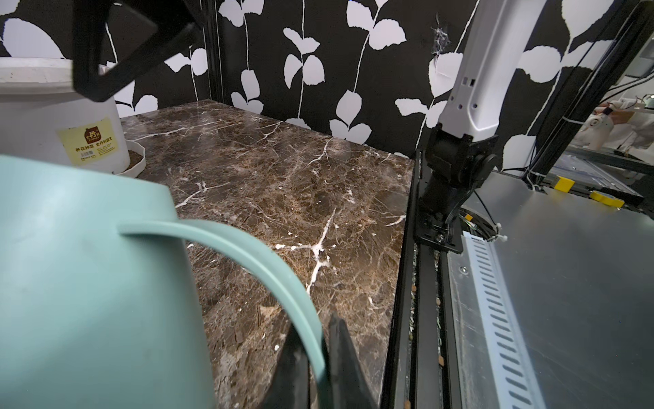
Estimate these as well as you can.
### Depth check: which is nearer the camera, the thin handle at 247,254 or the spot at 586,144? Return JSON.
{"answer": "thin handle at 247,254"}

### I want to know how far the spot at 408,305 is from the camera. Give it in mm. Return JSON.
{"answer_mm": 272}

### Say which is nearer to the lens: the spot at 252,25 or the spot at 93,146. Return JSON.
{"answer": "spot at 93,146"}

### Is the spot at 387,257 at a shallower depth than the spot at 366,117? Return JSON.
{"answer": true}

